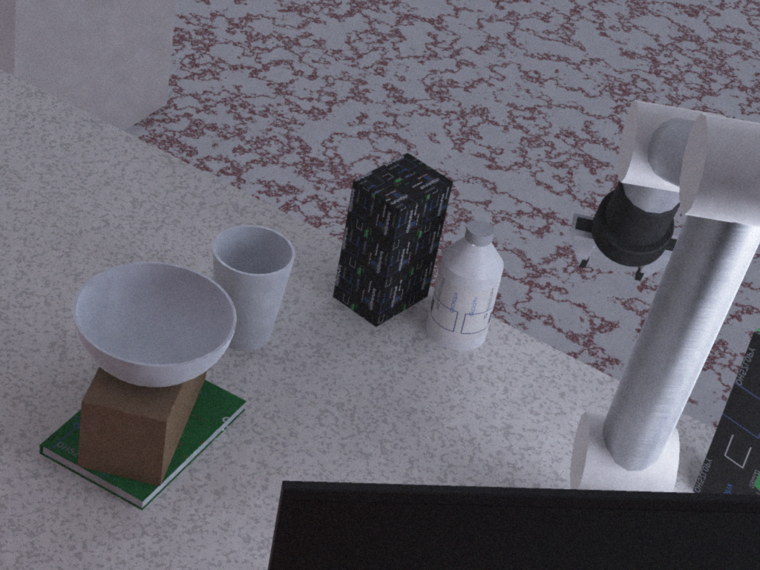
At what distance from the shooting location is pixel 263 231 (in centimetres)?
177.9

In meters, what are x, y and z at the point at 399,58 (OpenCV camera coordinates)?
(0.047, -0.547, 4.018)

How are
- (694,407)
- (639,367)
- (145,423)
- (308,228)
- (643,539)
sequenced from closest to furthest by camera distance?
(643,539) → (639,367) → (145,423) → (308,228) → (694,407)

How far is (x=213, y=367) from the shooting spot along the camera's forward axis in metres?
1.763

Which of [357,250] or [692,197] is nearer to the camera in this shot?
[692,197]

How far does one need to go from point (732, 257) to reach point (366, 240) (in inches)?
22.87

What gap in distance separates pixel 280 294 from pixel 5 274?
12.44 inches

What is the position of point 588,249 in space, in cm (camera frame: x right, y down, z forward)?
(21.9, -3.8, 175.2)

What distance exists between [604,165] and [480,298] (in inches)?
80.29

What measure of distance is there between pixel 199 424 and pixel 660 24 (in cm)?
295.8

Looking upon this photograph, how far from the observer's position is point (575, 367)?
1.857m

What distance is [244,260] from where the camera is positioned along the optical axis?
179.7cm

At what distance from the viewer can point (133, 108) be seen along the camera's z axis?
11.757ft

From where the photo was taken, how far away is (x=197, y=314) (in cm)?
163.7

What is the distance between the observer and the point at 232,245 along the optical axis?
5.839 ft

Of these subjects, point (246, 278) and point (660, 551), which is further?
point (246, 278)

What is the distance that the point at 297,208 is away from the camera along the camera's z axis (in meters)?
3.473
